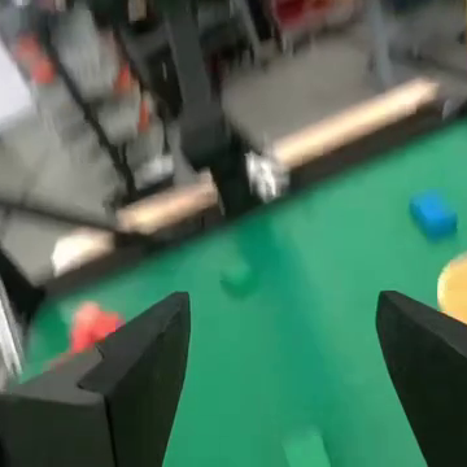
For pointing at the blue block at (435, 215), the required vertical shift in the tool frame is down.
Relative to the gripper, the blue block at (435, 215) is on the right.
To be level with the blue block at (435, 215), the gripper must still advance 33.8 centimeters.
